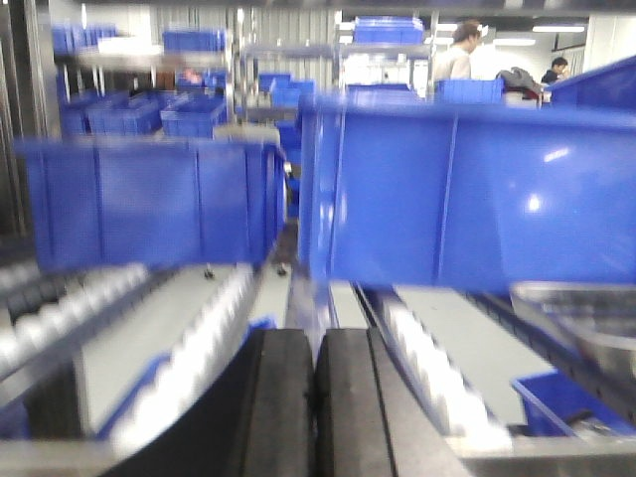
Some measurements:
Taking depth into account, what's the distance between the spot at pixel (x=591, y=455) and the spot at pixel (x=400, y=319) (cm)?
approx 19 cm
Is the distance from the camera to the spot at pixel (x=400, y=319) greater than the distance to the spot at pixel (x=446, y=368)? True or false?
true
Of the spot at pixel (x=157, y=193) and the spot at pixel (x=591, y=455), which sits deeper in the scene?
The spot at pixel (x=157, y=193) is farther.
